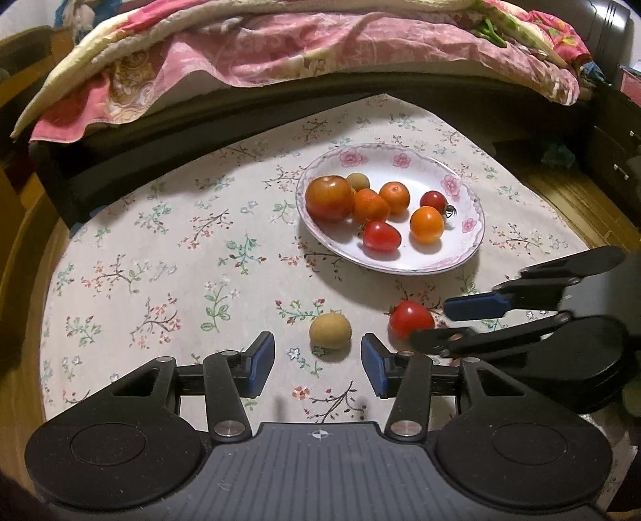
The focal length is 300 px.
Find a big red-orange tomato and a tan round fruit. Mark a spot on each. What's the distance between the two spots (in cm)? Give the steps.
Big red-orange tomato: pixel (329, 198), depth ≈ 24.7 cm
Tan round fruit: pixel (331, 332), depth ≈ 20.5 cm
Offset across the image ≈ 10.3 cm
Depth offset = 24.7 - 20.5 = 4.2 cm
Straight-line distance = √(offset across the image² + depth offset²) = √(10.3² + 4.2²) = 11.1 cm
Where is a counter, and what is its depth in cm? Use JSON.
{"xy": [160, 249], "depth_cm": 27.0}
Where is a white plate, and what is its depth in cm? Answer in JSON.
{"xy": [469, 209], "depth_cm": 27.6}
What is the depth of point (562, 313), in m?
0.11
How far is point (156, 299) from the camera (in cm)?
23.0
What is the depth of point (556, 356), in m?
0.09
